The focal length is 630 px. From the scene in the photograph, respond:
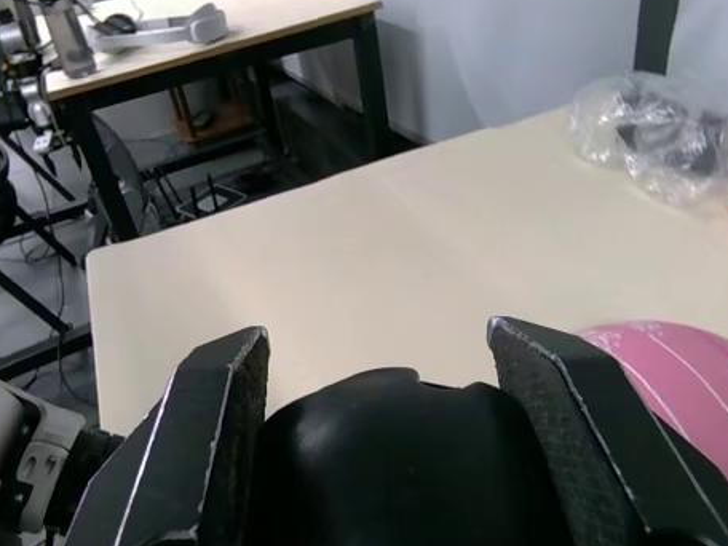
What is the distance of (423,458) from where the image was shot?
0.245ft

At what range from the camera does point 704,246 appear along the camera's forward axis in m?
0.646

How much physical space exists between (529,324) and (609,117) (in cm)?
79.0

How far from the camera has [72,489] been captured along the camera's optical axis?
324 mm

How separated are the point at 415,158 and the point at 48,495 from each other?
705mm

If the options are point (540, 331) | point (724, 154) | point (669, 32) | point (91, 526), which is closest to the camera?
point (91, 526)

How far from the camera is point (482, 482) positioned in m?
0.073

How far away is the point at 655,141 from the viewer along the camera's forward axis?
73.9 centimetres

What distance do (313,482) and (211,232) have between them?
779 mm

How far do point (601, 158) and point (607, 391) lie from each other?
79.8 centimetres

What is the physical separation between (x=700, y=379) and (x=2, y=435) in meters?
0.346

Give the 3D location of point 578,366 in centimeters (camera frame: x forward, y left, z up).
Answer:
(7.4, -2.5, -1.1)

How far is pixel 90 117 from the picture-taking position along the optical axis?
1.437m

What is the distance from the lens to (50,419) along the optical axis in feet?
1.097

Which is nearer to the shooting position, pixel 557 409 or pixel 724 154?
pixel 557 409

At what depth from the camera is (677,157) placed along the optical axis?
71.0cm

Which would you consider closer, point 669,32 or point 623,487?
point 623,487

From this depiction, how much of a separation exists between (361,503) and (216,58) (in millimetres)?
1554

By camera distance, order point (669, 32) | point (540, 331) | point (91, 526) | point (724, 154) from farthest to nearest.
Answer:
point (669, 32) > point (724, 154) > point (540, 331) > point (91, 526)

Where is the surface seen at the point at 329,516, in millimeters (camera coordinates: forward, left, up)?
(69, 4, -28)

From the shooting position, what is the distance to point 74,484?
0.325m

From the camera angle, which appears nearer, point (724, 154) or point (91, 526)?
point (91, 526)

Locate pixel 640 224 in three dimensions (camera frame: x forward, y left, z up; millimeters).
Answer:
(694, -297, 52)
